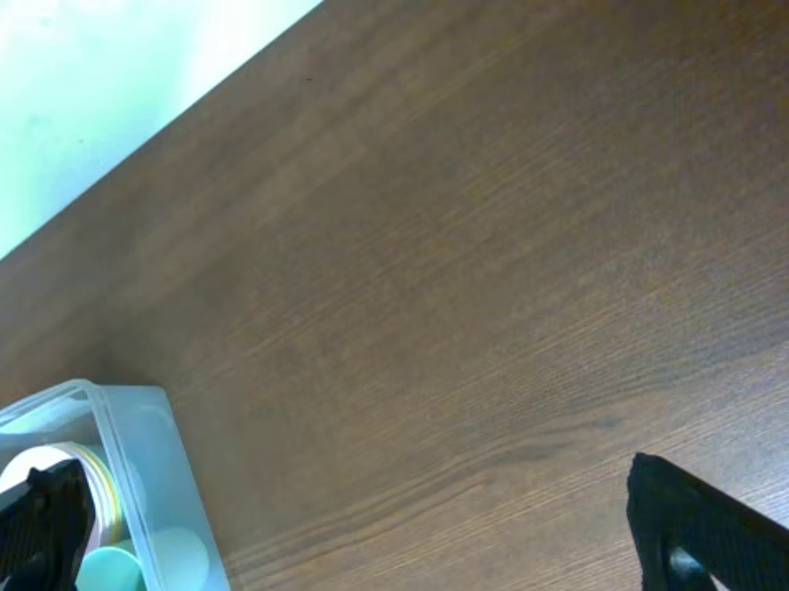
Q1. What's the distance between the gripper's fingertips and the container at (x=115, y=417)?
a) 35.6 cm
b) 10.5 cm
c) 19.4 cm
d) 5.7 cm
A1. a

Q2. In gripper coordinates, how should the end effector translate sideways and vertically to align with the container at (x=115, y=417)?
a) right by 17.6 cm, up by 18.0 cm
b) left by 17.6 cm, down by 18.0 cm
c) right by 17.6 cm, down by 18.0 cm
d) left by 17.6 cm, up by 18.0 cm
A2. b

